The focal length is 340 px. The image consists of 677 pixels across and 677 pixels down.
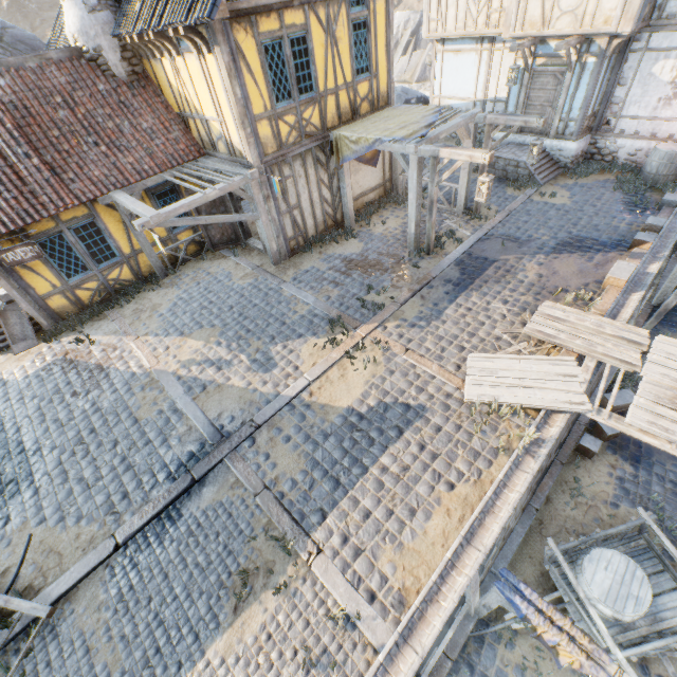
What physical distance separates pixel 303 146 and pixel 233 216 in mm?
2878

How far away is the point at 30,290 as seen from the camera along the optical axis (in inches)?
362

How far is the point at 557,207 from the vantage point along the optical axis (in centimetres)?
1122

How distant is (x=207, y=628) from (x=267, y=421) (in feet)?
10.6

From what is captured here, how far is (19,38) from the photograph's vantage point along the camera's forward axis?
13867 millimetres

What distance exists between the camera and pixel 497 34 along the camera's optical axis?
43.7ft

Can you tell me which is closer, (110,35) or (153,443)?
(153,443)

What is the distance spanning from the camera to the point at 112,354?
29.4 ft

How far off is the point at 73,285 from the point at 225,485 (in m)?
7.99

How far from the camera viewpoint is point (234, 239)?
1209 centimetres

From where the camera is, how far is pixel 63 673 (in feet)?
14.9

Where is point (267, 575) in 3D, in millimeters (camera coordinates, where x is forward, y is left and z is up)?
(5035, 1062, -3532)

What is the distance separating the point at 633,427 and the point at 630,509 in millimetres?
3703

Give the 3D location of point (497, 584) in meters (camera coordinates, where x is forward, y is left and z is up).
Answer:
(4.77, -2.24, -3.47)

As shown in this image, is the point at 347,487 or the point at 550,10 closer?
the point at 347,487

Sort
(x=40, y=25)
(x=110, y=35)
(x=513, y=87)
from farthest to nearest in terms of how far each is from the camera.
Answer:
(x=40, y=25) → (x=513, y=87) → (x=110, y=35)

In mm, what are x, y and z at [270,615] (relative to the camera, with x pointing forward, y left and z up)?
(4703, 948, -3843)

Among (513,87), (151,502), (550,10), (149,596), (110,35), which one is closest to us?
(149,596)

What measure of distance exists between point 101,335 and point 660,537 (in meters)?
13.3

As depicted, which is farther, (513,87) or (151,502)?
(513,87)

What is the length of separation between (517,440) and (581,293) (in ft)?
14.6

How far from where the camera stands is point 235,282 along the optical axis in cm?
1059

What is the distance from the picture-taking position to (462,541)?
4.94 meters
